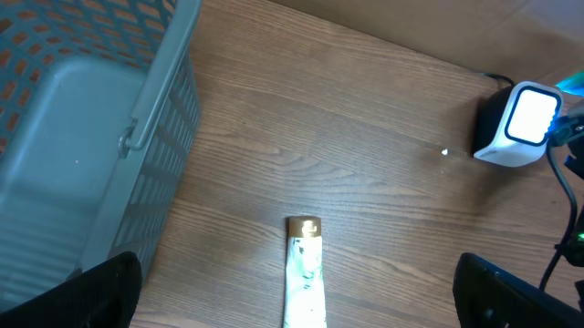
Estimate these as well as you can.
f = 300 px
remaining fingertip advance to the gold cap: 27.6 cm
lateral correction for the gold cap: right: 1.4 cm
